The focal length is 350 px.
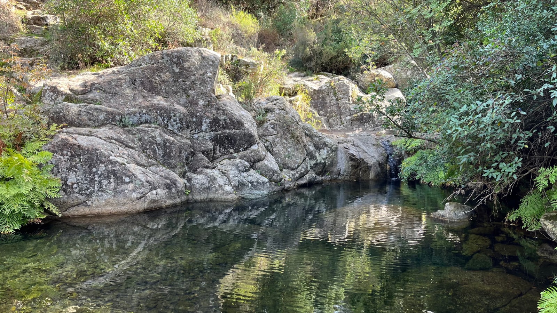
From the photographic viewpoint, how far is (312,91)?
71.1ft

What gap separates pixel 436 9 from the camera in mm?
9891

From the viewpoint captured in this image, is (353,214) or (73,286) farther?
(353,214)

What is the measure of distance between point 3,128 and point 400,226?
9.52 m

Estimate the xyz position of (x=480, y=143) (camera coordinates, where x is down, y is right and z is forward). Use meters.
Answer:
(-0.22, 3.56, 6.15)

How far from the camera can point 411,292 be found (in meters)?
4.84

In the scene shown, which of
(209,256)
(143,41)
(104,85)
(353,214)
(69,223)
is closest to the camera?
(209,256)

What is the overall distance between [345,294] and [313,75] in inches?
820

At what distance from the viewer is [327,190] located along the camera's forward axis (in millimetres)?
13680

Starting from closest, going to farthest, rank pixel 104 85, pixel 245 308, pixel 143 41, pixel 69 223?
pixel 245 308
pixel 69 223
pixel 104 85
pixel 143 41

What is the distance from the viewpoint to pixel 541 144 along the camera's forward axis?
682 centimetres

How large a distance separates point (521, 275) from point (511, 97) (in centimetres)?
287

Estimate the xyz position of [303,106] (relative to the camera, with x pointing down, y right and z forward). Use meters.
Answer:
(-2.82, 1.37, 19.59)

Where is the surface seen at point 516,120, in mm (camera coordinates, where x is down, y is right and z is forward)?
(-555, 3626, 5340)

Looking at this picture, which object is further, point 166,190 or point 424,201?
point 424,201

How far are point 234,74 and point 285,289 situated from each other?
14.0 metres

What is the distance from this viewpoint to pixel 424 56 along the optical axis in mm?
12438

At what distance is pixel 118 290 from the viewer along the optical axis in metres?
4.55

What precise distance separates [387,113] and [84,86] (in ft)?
31.2

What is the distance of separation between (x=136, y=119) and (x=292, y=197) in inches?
223

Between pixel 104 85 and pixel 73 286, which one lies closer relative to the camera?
pixel 73 286

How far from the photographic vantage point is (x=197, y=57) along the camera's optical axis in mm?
13023

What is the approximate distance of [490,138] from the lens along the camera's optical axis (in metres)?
6.02
